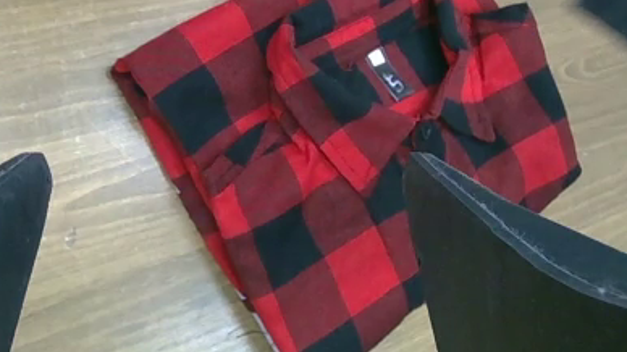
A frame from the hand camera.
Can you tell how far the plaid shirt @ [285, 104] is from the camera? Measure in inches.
14.7

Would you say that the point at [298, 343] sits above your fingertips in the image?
no

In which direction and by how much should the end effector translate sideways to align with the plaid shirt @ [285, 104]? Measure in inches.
1.0 right

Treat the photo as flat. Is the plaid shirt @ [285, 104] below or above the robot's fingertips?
above

